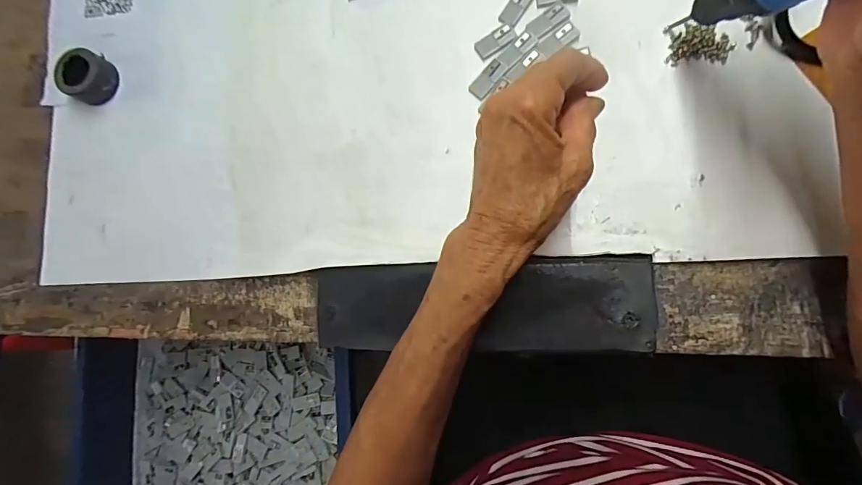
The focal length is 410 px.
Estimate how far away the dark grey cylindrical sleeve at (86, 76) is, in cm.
31.9
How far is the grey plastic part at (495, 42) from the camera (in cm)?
28.5
